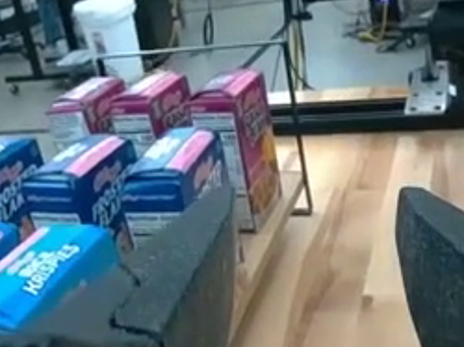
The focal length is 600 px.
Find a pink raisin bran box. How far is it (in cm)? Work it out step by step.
Position in the image: (231, 110)
Edge pixels: (222, 75), (253, 230)
Span in pixels = sqrt((253 - 222)^2 + (230 - 75)^2) = 158 px
True span: about 13.0 cm
Depth = focal length * true span / span in pixels = 600 * 13.0 / 158 = 49.4 cm
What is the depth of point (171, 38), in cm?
505.8
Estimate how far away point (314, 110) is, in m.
0.843
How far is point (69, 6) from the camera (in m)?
4.889
